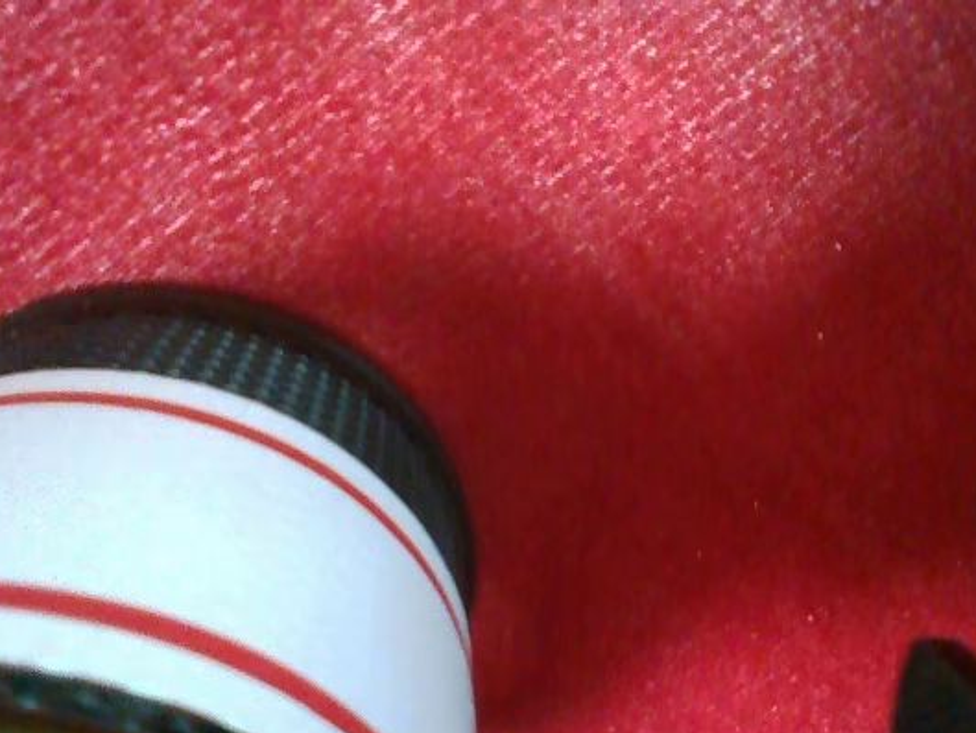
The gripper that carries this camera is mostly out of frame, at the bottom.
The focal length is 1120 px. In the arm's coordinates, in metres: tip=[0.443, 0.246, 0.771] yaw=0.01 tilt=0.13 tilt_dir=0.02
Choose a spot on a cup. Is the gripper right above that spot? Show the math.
Cup: at (194, 552)
Where the gripper would land: (534, 526)
Gap right in the picture: about -0.035 m
Gap up in the picture: about 0.034 m (measured in the arm's xy plane; from this camera angle, the point appears below the landing spot)
Picture right, in the arm's axes = (cos(yaw), sin(yaw)) = (cos(0.01), sin(0.01)) = (1.000, 0.010)
Picture up, in the arm's axes = (-sin(yaw), cos(yaw)) = (-0.010, 1.000)
Move = gap right * picture right + gap up * picture up = -0.035 * (1.000, 0.010) + 0.034 * (-0.010, 1.000) = (-0.035, 0.034) m
Target = tip + move = (0.443, 0.246) + (-0.035, 0.034) = (0.408, 0.280) m
Distance to move = sqrt((-0.035)^2 + 0.034^2) = 0.049 m
Lined up (within 0.02 m)? 0.049 >= 0.02, so no
